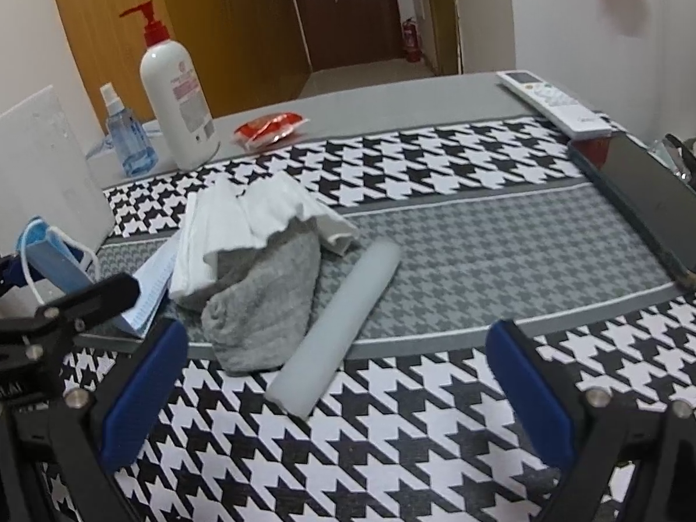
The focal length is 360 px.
Query: Give your best guess for how wide the roll is.
Result: 0.021 m
Query: Which is closer: the houndstooth cloth, the mask?
Result: the houndstooth cloth
